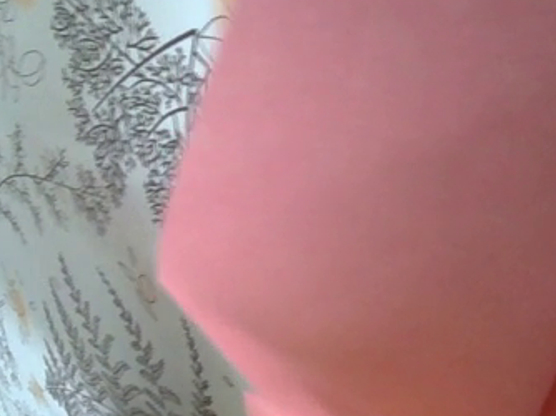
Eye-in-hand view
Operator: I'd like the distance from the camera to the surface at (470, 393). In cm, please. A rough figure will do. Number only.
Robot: 8
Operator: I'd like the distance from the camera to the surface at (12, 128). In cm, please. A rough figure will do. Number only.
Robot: 20
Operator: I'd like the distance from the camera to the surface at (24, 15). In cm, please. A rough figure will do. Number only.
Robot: 17
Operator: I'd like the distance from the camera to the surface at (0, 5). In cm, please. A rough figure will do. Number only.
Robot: 18
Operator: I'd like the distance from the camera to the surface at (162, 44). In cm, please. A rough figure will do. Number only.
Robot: 12
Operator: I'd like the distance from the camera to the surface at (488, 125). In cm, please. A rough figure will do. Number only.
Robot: 6
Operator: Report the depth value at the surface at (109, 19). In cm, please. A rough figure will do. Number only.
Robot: 14
